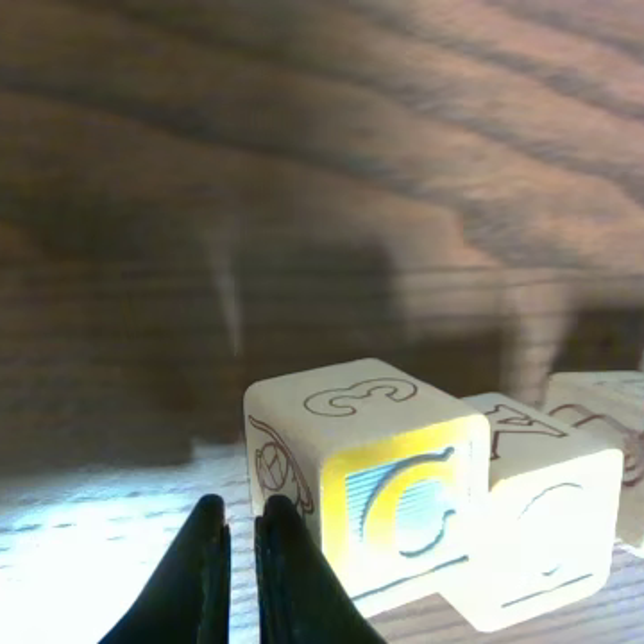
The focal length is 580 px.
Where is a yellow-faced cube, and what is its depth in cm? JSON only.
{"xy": [367, 444], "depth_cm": 8.2}
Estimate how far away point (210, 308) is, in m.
0.101
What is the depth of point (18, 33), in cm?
8.2
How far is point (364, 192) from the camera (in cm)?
10.6
